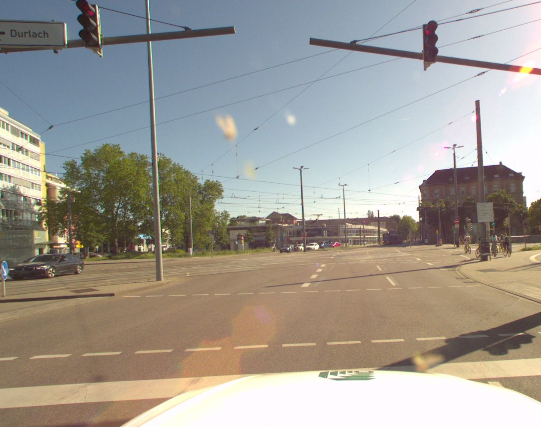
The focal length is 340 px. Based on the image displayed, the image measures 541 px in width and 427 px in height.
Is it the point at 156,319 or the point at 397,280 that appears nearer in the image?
the point at 156,319

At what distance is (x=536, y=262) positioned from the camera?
15075mm

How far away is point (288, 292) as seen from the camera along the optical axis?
1069cm

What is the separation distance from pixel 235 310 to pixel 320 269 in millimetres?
11221

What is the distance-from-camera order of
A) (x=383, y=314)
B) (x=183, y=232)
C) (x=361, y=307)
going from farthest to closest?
(x=183, y=232) → (x=361, y=307) → (x=383, y=314)

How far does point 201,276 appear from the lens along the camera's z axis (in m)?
17.9

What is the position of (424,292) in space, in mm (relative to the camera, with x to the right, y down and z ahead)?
(4614, 2316, 9299)

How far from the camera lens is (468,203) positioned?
233ft

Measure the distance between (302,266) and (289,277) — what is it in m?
5.19

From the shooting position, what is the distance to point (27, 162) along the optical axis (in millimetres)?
69254

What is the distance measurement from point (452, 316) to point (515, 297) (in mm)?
3196

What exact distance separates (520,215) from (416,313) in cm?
8045

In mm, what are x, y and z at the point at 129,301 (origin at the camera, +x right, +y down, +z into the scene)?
(-3854, 2521, 10542)

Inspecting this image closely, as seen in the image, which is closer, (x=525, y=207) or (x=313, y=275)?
(x=313, y=275)

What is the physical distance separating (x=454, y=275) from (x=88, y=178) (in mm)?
67927

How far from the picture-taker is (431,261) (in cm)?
2094

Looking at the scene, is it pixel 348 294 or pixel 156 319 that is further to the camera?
pixel 348 294

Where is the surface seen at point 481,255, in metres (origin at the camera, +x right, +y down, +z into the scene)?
(13.57, 2.61, 19.39)

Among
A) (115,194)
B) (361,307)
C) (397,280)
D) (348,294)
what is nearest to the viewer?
(361,307)

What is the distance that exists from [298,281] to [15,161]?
6704 cm

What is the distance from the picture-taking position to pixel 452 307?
6892 millimetres

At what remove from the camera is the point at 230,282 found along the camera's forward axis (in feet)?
47.6

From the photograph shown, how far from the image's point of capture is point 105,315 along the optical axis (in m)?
8.39
